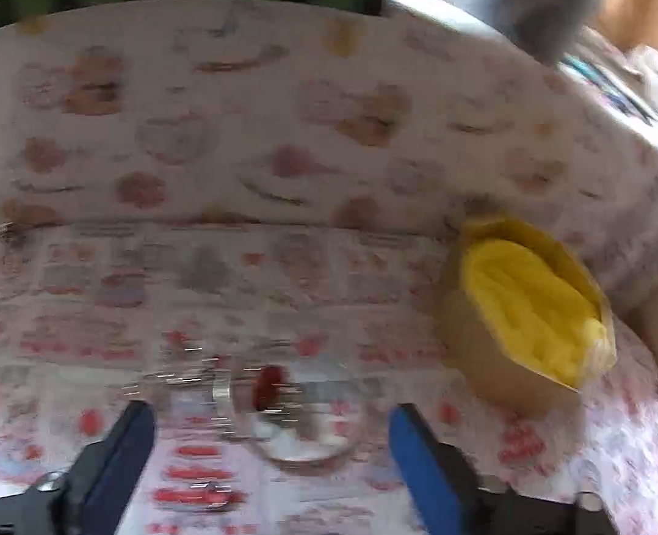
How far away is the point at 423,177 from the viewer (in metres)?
0.233

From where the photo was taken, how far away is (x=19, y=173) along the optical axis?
0.163 metres

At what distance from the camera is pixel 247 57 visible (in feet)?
0.507

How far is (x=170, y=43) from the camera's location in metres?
0.138

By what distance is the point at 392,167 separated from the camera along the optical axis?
22.4 centimetres

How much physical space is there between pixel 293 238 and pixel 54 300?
129 millimetres

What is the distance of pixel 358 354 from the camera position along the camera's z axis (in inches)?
6.79

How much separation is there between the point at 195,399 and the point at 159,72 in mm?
151

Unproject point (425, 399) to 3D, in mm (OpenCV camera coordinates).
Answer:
(48, 61, 167)

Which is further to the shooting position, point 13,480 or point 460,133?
point 460,133

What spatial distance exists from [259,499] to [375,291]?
0.392ft

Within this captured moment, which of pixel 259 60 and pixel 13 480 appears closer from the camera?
pixel 13 480

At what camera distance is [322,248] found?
0.208m

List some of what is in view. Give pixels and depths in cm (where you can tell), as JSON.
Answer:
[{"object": "silver bangle", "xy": [307, 437]}, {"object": "red stone", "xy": [265, 394], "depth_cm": 14.8}]

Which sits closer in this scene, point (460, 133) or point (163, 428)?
point (163, 428)

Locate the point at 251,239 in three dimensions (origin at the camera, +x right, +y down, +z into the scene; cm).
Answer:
(-4.1, -1.5, 19.8)

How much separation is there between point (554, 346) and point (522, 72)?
0.507 ft

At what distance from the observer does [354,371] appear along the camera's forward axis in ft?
0.546
